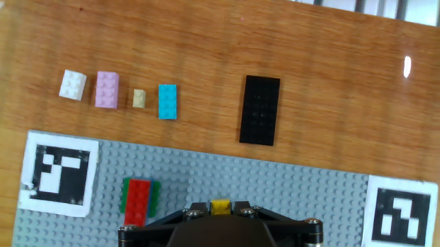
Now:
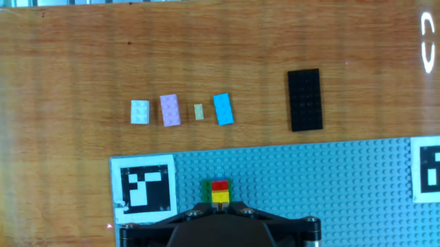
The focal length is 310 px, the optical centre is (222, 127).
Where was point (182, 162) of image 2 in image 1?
[108, 153]
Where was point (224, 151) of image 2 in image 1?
[158, 150]
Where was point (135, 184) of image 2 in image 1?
[49, 166]
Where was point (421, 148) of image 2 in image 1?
[379, 190]
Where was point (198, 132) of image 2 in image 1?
[134, 121]
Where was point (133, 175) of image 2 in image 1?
[49, 155]
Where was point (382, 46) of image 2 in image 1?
[354, 69]
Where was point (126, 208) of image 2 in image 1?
[34, 192]
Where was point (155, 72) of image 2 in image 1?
[101, 46]
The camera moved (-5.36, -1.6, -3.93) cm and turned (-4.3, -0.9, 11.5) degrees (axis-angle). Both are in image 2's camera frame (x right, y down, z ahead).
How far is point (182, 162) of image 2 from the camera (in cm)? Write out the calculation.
Match in image 1: (108, 153)
Lens distortion: small
Corrected for the turn = (108, 153) rotated by (4.3, 0.9, -11.5) degrees = (119, 151)
Shift in x = 119 − 182 = -63 px
Pixels from centre = 119 − 222 = -103 px
Depth = (focal length × move right − pixels from centre × move ahead) / shift = (310 × (-5.36) − (-103) × (-3.93)) / (-63) = (-1661.6 − 404.79) / (-63) = -2066.39 / (-63) = 32.8 cm
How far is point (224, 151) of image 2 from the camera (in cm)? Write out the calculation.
Match in image 1: (158, 150)
Lens distortion: small
Corrected for the turn = (158, 150) rotated by (4.3, 0.9, -11.5) degrees = (167, 139)
Shift in x = 167 − 224 = -57 px
Pixels from centre = 167 − 222 = -55 px
Depth = (focal length × move right − pixels from centre × move ahead) / shift = (310 × (-5.36) − (-55) × (-3.93)) / (-57) = (-1661.6 − 216.15) / (-57) = -1877.75 / (-57) = 32.9 cm
